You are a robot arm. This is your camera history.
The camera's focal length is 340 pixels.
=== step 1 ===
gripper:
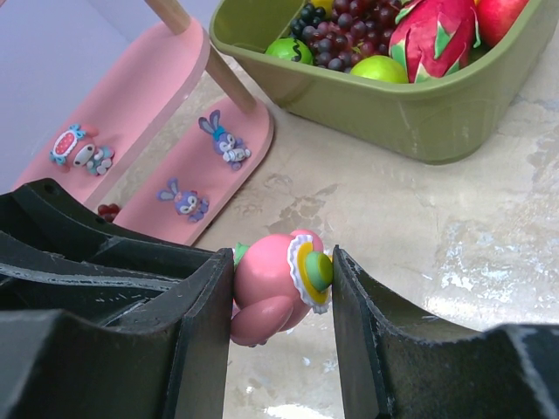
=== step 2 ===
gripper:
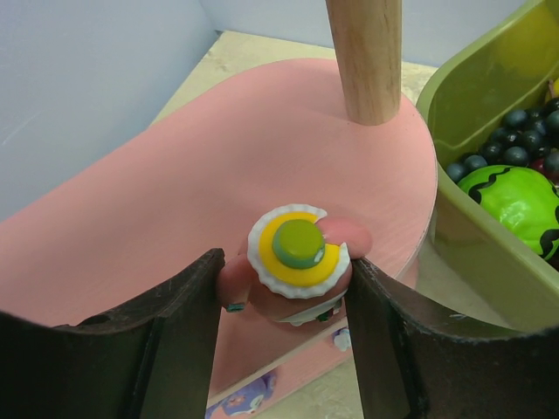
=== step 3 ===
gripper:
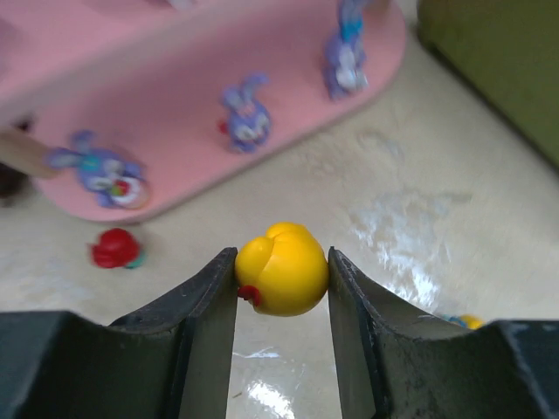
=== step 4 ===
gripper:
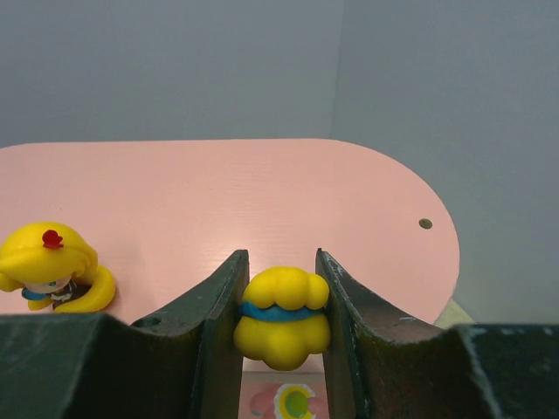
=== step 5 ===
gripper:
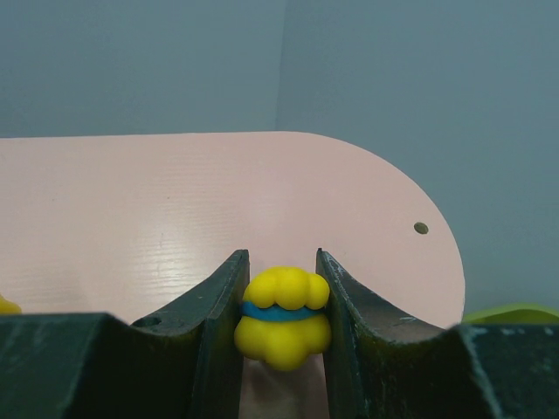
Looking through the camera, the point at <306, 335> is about 10.2cm away.
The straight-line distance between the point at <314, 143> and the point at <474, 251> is 33.7cm.
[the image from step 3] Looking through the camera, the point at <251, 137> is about 28.5cm away.
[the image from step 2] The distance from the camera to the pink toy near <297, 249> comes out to 10.8cm.
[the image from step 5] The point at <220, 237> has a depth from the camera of 17.9cm.
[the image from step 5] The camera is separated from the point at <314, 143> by 23.6cm.
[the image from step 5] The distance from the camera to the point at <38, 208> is 18.3cm.
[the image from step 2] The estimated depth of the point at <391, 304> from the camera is 8.5cm.
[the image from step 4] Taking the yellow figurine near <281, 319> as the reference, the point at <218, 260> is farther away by 10.1cm.
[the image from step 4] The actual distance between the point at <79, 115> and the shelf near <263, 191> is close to 38.9cm.
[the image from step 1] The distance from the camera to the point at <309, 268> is 13.2cm.
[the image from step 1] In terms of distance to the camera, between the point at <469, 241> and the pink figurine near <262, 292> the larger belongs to the point at <469, 241>.
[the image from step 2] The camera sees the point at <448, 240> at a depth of 27.1cm.
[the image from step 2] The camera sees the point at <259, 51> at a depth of 54.0cm.
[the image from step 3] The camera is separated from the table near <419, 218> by 31.7cm.
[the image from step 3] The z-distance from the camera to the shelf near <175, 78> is 33.9cm.
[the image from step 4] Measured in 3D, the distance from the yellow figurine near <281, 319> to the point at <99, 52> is 48.8cm.
